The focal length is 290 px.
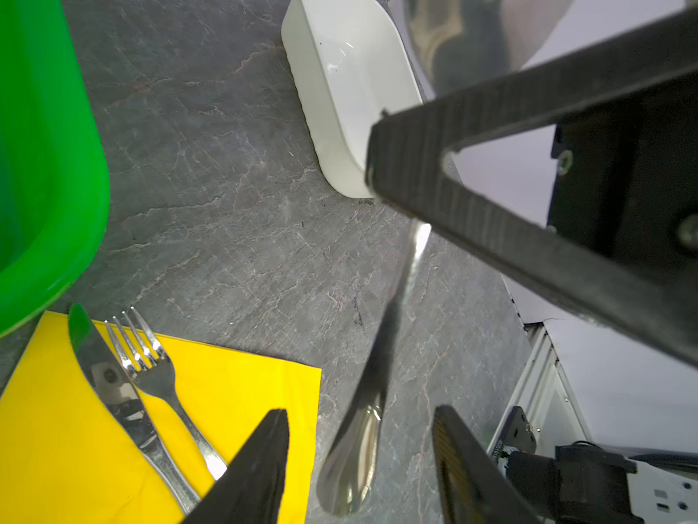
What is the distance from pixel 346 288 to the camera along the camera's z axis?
1.051 ft

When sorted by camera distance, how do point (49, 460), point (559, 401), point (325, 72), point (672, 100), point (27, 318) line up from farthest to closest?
point (559, 401) → point (325, 72) → point (49, 460) → point (27, 318) → point (672, 100)

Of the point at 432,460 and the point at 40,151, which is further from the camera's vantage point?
the point at 432,460

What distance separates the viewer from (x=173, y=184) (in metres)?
0.240

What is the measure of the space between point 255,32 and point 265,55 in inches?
1.03

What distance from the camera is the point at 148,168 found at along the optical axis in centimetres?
23.2

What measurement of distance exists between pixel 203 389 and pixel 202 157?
178 millimetres

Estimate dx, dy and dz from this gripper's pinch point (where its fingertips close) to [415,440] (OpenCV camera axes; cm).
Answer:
(7.4, 13.6, 23.4)

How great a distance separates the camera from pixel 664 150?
0.059 metres

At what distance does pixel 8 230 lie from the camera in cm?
17.5

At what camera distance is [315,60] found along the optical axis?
293 mm

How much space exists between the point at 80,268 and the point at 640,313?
176 millimetres

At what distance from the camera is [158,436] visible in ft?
0.640

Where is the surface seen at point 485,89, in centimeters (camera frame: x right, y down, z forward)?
(2.6, -3.1, 5.5)

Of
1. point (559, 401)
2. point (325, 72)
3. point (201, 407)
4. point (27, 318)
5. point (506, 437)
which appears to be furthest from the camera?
point (559, 401)

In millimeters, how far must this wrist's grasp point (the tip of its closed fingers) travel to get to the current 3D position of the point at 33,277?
126

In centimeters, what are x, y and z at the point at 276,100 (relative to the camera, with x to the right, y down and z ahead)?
(-8.0, -16.6, 32.4)

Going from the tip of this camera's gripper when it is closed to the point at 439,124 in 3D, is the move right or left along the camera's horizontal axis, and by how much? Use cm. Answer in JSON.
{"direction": "right", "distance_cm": 1.6}

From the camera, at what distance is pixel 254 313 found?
255 mm

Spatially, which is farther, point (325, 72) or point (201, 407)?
point (325, 72)

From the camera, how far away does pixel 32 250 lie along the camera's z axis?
0.374 feet

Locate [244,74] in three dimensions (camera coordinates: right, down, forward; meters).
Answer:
(-0.109, -0.182, 0.306)

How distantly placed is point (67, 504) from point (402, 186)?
240 mm

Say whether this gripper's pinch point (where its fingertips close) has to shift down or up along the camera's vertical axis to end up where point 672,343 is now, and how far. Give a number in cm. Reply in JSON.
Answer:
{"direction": "up", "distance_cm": 3.5}

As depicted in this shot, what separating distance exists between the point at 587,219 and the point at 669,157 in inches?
0.82

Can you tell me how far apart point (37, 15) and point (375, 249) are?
30.0 cm

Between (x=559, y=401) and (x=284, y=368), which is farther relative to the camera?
(x=559, y=401)
